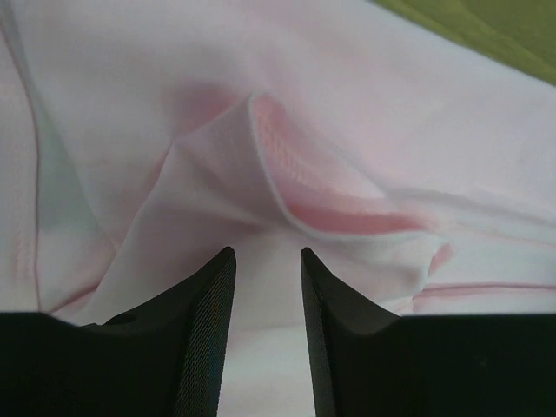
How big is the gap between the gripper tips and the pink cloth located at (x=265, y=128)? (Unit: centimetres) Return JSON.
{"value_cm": 5.3}
